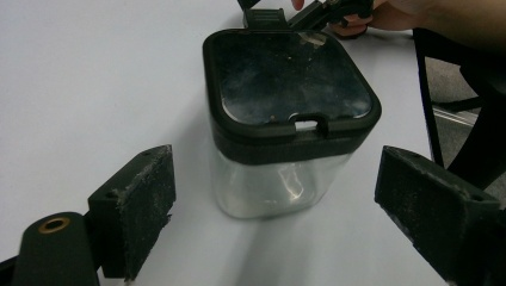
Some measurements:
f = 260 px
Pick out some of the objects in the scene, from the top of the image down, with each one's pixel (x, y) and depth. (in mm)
- clear jar with black lid: [289, 109], 110 mm
- black office chair: [481, 160], 370 mm

